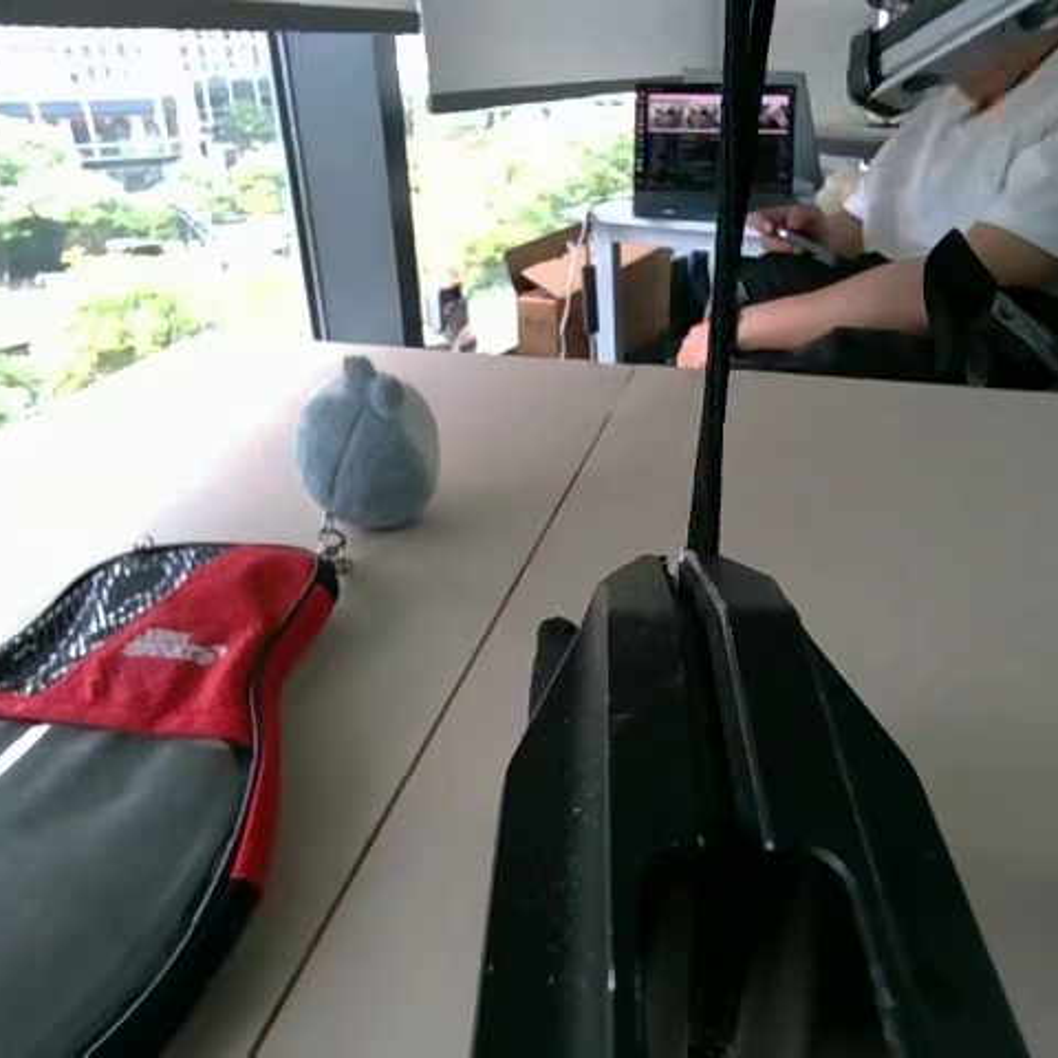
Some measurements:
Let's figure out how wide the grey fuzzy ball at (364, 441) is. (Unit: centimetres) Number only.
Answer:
6.9
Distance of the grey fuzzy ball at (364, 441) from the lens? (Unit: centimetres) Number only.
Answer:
38.4
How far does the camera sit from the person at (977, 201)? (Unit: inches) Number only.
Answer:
34.3
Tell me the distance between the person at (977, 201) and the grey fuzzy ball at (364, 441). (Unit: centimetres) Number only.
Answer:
75.6
